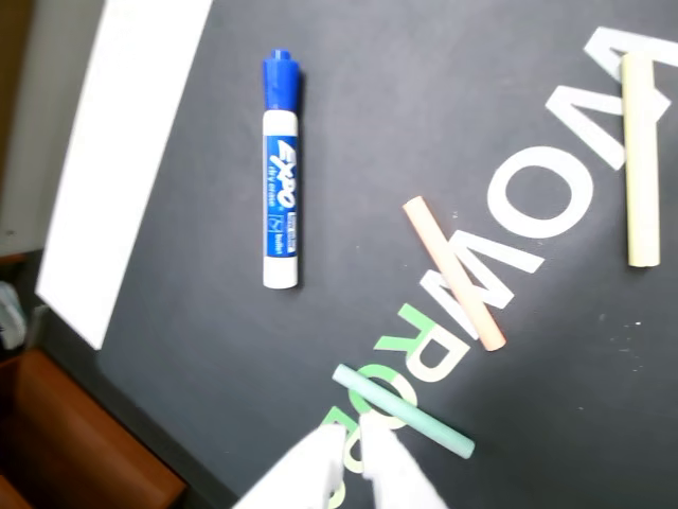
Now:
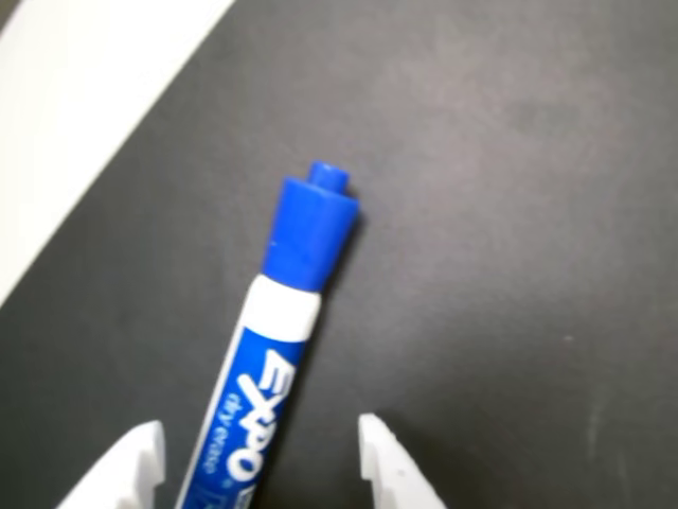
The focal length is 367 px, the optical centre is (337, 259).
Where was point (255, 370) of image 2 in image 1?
[276, 152]
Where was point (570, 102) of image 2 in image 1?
out of view
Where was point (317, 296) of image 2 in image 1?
[294, 114]
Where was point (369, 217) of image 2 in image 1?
[306, 74]
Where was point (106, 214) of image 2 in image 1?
[187, 128]
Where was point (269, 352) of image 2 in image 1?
[279, 141]
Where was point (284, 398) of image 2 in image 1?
[294, 165]
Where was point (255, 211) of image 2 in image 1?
[257, 93]
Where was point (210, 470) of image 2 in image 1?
[272, 204]
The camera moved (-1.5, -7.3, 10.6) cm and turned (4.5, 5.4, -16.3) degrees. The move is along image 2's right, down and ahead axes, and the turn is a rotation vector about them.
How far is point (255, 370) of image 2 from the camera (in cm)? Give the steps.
Match in image 1: (276, 152)
Lens distortion: small
Without the rotation = (276, 152) rotated by (-4.5, -5.4, 16.3) degrees = (271, 163)
Shift in y = 163 − 370 = -207 px
Pixels from centre = 163 − 259 = -96 px
Depth = (focal length × move down − pixels from centre × move ahead) ÷ shift = (367 × (-7.3) − (-96) × 10.6) ÷ (-207) = (-2679.1 − (-1017.6)) ÷ (-207) = -1661.5 ÷ (-207) = 8.0 cm
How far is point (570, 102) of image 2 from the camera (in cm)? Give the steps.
Match in image 1: out of view, so can't triangulate
Depth by eye ≈ 7.5 cm
